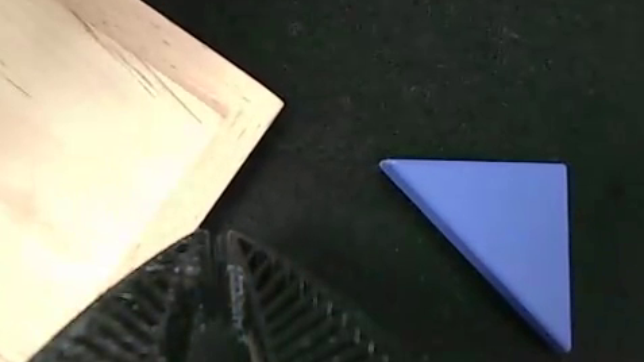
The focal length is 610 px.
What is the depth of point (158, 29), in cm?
14.8
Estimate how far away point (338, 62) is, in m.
0.160
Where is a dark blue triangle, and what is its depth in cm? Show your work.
Position in the image: (498, 226)
Edge pixels: (470, 261), (567, 167)
Apparent size = √((567 − 470)² + (261 − 167)²) = 135 px
Actual size ≈ 3.5 cm
Distance = focal length × actual size ÷ apparent size = 610 × 3.5 ÷ 135 = 15.8 cm
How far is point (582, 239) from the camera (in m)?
0.165
